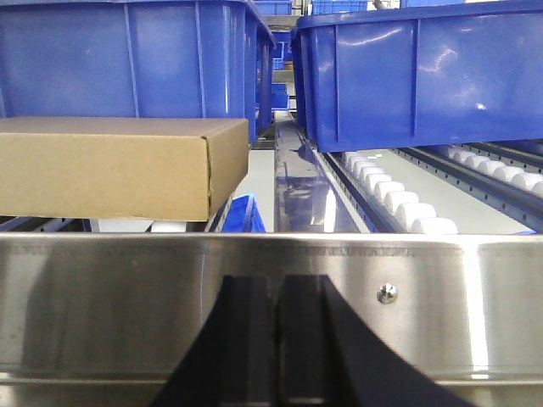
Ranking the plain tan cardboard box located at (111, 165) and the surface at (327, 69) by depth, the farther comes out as the surface at (327, 69).
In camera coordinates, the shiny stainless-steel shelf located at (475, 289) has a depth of nineteen centimetres.
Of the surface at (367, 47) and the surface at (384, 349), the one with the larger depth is the surface at (367, 47).
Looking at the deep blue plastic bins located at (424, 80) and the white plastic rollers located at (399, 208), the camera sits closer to the white plastic rollers.
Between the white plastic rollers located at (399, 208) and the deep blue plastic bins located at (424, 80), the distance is twenty-six centimetres.
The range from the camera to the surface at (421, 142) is fifty-six centimetres.
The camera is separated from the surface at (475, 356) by twenty centimetres.
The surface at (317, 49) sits fifty-two centimetres from the camera.
